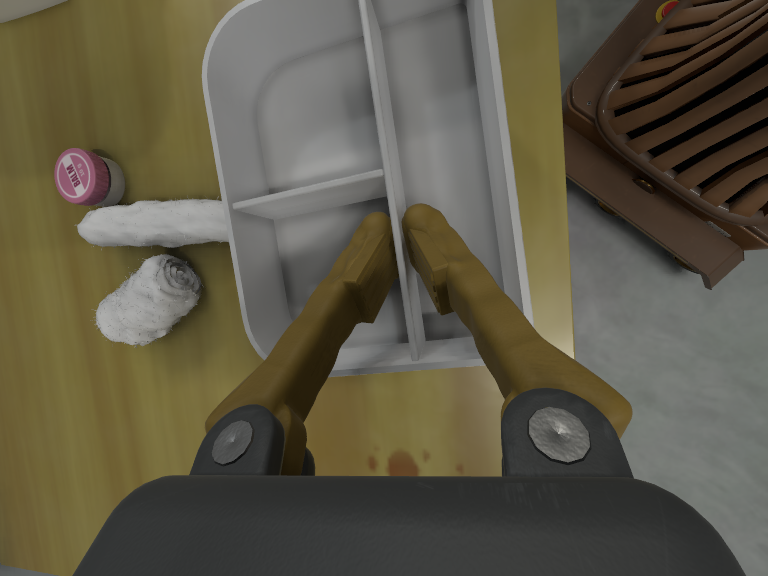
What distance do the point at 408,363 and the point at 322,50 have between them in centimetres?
15.1

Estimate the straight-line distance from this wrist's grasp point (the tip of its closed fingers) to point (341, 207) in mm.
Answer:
39

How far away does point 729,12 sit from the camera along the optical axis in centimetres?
49.1

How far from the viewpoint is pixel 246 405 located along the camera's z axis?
0.072m

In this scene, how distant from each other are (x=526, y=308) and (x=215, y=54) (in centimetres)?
15.9

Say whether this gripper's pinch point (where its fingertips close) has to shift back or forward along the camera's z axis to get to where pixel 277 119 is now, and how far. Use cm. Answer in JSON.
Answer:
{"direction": "forward", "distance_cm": 2.2}

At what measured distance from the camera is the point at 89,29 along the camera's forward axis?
22.7 centimetres

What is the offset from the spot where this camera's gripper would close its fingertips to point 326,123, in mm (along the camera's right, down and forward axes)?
(-37, -58, 16)

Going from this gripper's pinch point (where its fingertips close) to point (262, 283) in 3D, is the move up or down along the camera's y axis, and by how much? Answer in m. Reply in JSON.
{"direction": "down", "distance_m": 0.021}

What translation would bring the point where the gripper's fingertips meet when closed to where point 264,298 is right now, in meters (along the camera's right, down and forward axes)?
(-0.065, 0.028, 0.009)

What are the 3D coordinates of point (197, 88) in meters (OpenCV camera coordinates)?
(-0.129, -0.139, 0.211)

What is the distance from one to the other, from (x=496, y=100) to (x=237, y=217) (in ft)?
0.362

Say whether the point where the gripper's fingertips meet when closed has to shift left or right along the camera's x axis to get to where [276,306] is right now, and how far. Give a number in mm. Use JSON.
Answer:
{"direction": "left", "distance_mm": 62}

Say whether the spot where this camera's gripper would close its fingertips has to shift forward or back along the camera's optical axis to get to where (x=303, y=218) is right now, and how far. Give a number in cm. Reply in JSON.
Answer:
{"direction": "forward", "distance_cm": 2.3}

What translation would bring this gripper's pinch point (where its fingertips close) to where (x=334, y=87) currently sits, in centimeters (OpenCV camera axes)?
(-3.3, -7.5, 1.4)

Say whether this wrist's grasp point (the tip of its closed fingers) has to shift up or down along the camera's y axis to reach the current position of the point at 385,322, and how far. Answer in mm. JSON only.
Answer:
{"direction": "down", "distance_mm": 40}

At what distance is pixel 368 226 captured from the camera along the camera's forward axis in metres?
0.119

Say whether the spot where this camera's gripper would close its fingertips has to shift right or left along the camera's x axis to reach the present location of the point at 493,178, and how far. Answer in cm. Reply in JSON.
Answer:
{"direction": "right", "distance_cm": 3.6}

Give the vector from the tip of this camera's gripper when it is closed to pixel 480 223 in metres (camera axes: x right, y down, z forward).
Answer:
(0.035, -0.007, 0.004)

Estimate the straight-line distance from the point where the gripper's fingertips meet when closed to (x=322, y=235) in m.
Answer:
0.046
